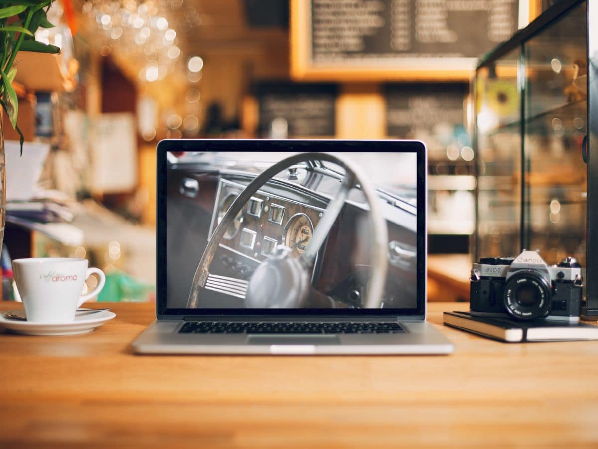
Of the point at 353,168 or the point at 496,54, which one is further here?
the point at 496,54

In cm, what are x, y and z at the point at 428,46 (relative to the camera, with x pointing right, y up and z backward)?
(62, 86, -251)

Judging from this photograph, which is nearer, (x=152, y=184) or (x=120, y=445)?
(x=120, y=445)

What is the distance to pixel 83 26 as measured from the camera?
7.59 feet

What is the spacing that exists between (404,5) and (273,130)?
47.9 inches

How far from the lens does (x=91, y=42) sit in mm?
2232

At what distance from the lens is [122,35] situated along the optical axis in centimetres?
203

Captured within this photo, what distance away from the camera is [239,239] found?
2.48 feet

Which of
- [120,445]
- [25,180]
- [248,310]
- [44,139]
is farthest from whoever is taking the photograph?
[44,139]

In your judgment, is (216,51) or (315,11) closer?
(315,11)

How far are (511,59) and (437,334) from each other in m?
0.98

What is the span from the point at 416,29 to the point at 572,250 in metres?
1.53

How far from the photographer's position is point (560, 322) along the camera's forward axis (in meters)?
0.73

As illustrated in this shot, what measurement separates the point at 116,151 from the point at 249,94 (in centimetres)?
106

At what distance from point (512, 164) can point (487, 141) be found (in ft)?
0.36

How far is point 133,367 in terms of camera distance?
1.86 ft

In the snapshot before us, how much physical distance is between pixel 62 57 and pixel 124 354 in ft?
2.79

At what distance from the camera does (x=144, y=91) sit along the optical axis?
3342 millimetres

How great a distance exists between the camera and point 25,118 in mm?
1273

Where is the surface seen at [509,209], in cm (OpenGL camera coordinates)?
(64, 4, -158)

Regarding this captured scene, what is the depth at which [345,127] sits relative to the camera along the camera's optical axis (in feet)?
10.6

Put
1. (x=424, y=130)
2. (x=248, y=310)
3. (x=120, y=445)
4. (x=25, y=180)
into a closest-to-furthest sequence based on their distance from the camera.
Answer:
1. (x=120, y=445)
2. (x=248, y=310)
3. (x=25, y=180)
4. (x=424, y=130)

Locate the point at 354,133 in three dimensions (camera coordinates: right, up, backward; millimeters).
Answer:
(341, 564, -3227)
